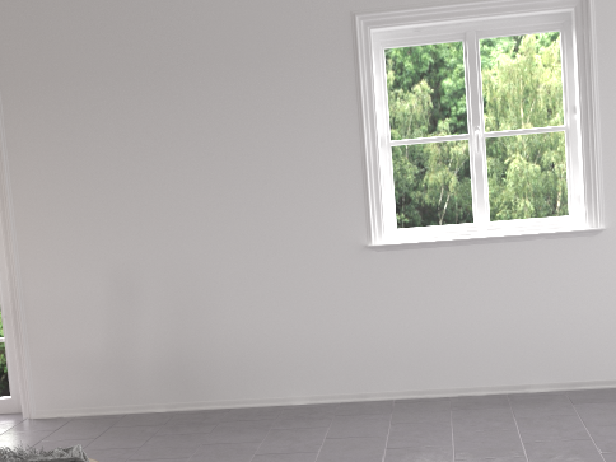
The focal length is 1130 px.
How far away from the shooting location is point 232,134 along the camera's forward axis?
244 inches

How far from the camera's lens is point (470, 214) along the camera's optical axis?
6295 millimetres

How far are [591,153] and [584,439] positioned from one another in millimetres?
1694

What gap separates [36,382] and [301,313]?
159 cm

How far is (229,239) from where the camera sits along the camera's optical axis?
624cm

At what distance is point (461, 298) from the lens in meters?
6.11

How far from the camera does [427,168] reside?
6309 mm

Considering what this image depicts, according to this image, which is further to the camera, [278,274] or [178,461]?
[278,274]

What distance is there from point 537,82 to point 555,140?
329mm

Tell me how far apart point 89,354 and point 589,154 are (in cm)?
295

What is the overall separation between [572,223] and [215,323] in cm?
203

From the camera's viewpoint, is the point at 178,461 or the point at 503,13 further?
the point at 503,13

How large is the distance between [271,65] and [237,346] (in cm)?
155

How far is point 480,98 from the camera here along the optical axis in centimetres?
624

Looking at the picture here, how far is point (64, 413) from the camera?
21.0 feet

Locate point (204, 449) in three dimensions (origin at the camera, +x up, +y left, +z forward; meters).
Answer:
(-1.05, 0.50, 5.32)

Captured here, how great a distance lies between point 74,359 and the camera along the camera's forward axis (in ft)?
20.9

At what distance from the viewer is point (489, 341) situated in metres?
6.11

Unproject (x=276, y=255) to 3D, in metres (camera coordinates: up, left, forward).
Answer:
(-0.13, 0.17, 6.22)

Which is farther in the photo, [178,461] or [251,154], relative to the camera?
[251,154]

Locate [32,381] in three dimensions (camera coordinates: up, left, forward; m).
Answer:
(-0.86, 1.59, 6.41)
